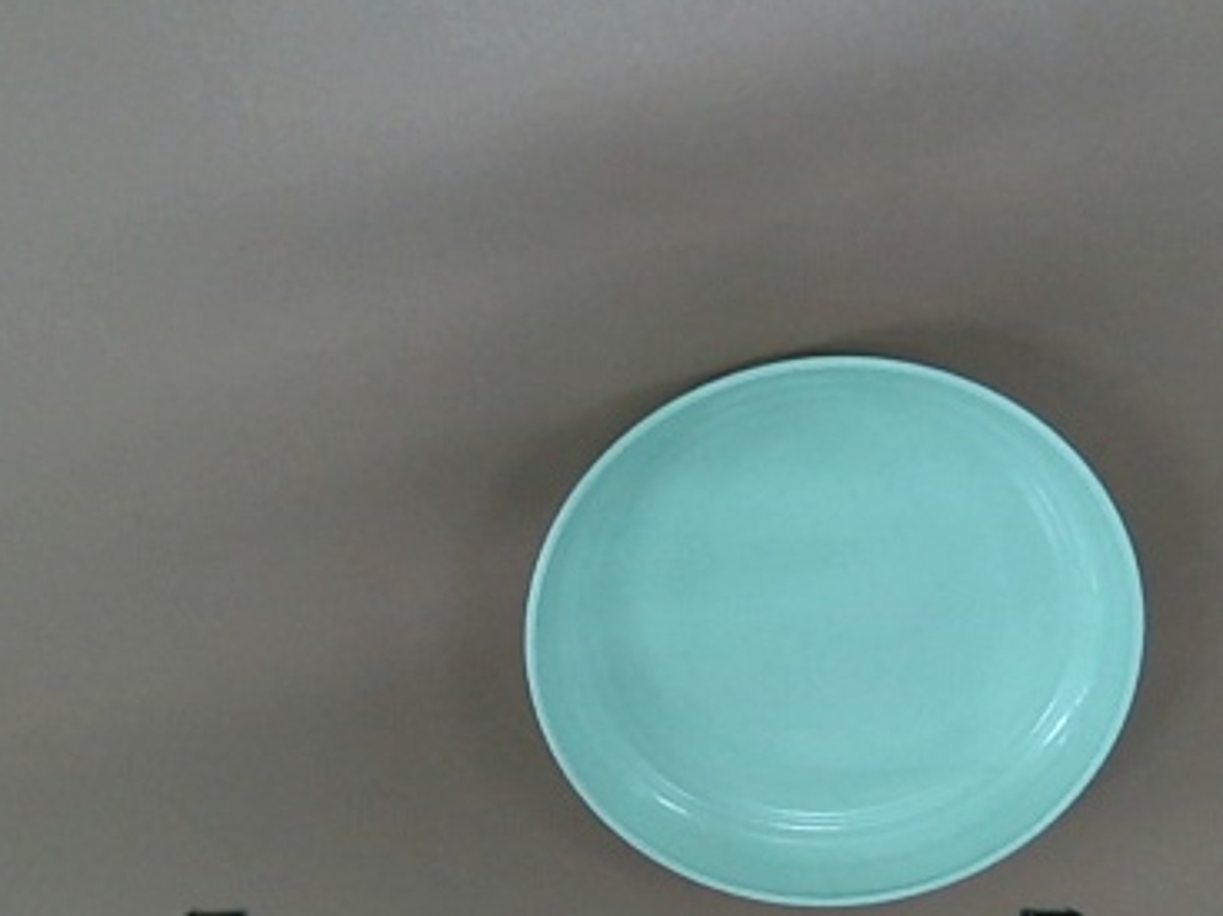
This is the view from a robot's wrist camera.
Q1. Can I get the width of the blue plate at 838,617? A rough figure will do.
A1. Around 0.20 metres, I'd say.

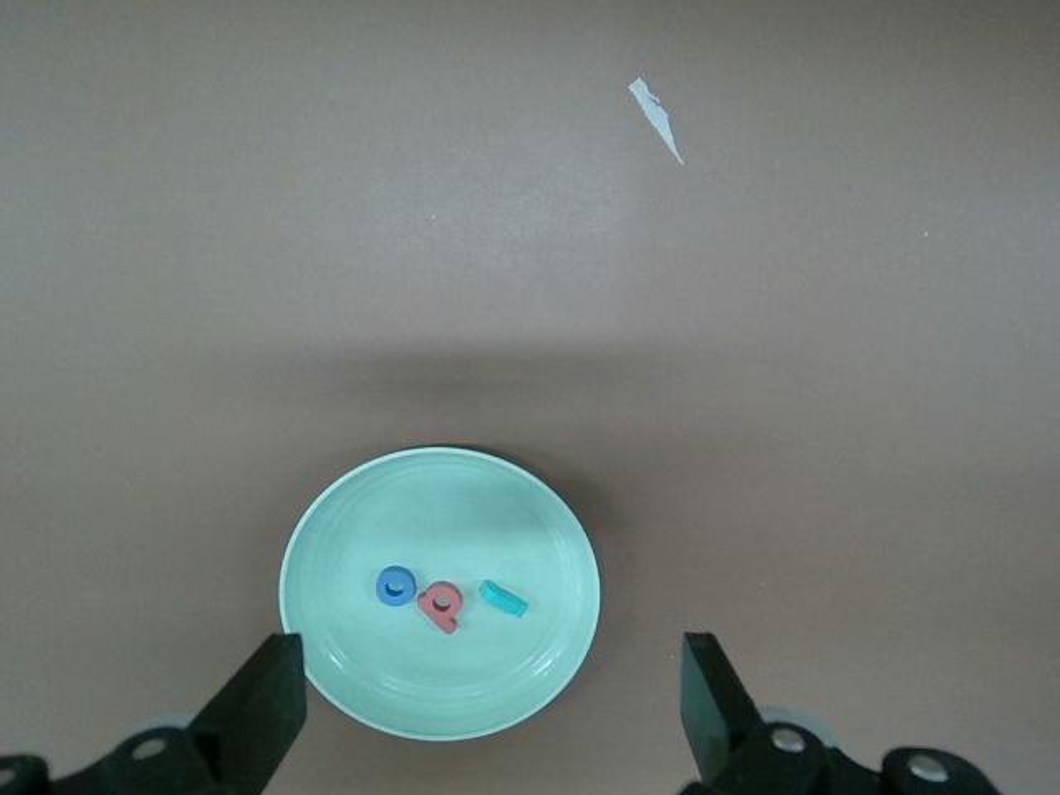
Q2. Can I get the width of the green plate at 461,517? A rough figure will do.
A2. Around 0.20 metres, I'd say.

